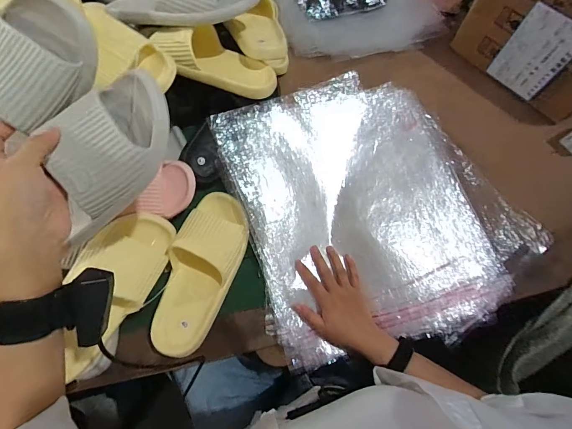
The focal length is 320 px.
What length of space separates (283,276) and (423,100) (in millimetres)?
481

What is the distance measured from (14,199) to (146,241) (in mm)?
223

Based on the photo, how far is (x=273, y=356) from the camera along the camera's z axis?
51.0 cm

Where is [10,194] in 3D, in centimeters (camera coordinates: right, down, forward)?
(-23.1, -1.7, 26.8)

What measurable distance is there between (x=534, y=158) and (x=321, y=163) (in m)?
0.508

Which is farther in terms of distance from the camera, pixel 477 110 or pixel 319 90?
pixel 477 110

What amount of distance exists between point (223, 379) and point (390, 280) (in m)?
0.332

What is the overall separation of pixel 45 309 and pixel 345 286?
0.386m

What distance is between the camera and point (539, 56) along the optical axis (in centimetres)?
58.0

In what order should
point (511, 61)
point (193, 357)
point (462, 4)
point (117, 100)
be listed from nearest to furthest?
point (117, 100) → point (193, 357) → point (511, 61) → point (462, 4)

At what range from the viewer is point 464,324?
0.503 metres

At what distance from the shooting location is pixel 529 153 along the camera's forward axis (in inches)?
27.86

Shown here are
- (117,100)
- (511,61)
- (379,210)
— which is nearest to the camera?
(117,100)

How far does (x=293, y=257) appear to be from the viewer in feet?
1.687

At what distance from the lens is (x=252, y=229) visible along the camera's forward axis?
1.681ft

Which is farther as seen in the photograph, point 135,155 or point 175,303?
point 175,303

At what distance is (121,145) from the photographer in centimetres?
31.2

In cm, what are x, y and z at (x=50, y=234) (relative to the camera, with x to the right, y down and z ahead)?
(-20.9, 1.8, 28.4)

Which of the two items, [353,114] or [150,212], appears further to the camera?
[353,114]

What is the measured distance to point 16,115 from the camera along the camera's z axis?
0.307m

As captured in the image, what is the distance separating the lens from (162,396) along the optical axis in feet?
2.746

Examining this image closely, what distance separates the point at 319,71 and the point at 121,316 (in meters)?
0.587

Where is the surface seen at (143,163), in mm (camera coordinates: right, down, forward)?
(-144, -52, 325)
